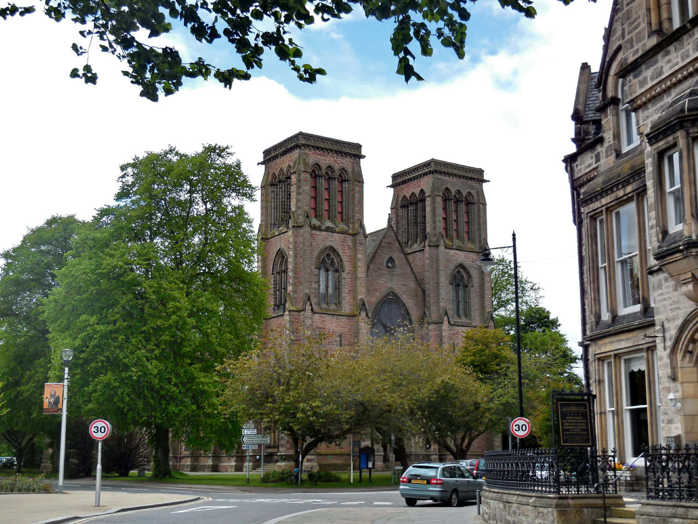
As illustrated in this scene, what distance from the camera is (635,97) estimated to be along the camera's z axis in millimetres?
16484

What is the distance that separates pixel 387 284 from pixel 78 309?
32.9 m

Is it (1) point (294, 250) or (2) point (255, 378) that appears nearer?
(2) point (255, 378)

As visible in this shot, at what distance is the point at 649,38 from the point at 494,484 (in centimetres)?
972

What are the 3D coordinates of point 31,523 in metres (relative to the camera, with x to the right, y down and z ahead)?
(-6.49, 5.34, 17.22)

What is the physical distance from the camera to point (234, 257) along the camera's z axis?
44.5 meters

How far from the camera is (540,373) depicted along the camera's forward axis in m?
55.1

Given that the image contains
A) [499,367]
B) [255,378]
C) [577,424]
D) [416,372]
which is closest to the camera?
[577,424]

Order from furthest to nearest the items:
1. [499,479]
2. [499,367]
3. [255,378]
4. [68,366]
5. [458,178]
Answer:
1. [458,178]
2. [499,367]
3. [255,378]
4. [68,366]
5. [499,479]

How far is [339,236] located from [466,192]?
52.6 feet

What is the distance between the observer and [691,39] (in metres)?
15.0

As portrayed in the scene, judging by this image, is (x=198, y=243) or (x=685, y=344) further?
(x=198, y=243)

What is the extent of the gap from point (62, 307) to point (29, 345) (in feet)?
31.0

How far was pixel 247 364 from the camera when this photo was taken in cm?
3919

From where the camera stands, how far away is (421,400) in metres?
45.3

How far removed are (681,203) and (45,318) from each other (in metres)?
37.1

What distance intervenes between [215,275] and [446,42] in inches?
1404

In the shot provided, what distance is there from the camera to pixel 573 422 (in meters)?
14.6

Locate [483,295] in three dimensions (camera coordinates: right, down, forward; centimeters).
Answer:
(1159, 289, 7251)

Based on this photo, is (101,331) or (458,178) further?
(458,178)

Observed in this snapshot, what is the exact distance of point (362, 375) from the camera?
40.9 meters

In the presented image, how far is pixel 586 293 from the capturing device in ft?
70.3

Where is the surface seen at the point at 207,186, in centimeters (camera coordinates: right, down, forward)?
(-762, -406, 4542)
